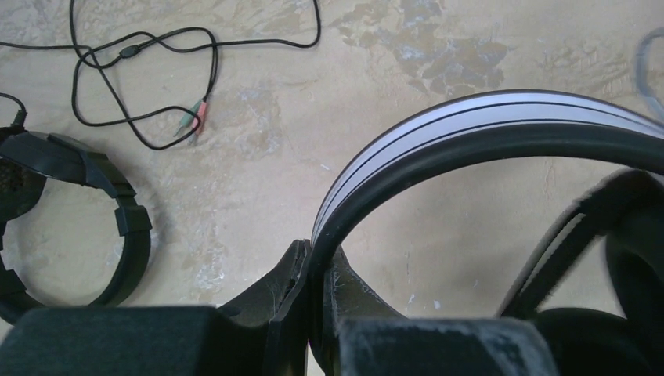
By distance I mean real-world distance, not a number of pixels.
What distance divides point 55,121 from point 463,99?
0.441 m

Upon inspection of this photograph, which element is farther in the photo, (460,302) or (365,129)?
(365,129)

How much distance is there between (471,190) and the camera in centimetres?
29.9

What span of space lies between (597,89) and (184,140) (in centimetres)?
39.5

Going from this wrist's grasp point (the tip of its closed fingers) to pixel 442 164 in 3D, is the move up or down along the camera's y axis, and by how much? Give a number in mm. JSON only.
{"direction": "up", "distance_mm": 32}

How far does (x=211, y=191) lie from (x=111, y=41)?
218 millimetres

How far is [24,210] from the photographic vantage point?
33.7 centimetres

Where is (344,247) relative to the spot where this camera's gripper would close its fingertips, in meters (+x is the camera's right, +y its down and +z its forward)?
(0.015, 0.026, 0.156)

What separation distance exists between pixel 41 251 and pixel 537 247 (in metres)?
0.478

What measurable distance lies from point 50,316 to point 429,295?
0.947 feet

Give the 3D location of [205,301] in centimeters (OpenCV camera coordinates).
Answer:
(-12.3, 10.3, 31.2)

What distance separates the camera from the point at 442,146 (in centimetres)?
8.6

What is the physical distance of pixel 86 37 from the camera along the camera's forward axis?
1.248 feet

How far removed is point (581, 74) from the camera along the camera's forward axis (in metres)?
0.304

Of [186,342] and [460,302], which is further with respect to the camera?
[460,302]

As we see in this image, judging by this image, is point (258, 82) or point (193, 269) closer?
point (193, 269)

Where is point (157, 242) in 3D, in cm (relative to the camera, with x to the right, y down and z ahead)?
(-17.6, 5.0, 32.8)

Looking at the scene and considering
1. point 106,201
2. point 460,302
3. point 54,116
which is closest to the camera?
point 460,302

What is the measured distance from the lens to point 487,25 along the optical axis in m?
0.323

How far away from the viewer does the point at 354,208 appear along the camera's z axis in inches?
3.71

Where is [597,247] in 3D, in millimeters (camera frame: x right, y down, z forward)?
(218, 47, 279)

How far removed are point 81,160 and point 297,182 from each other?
7.59 inches

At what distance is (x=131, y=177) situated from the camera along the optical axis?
0.343m

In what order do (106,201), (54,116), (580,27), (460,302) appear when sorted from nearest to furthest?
(460,302) → (580,27) → (106,201) → (54,116)

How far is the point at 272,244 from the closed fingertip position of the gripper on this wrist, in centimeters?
17.5

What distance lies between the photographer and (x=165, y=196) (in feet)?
1.099

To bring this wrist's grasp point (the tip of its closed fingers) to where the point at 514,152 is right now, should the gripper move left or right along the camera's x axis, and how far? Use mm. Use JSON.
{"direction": "right", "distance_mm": 52}
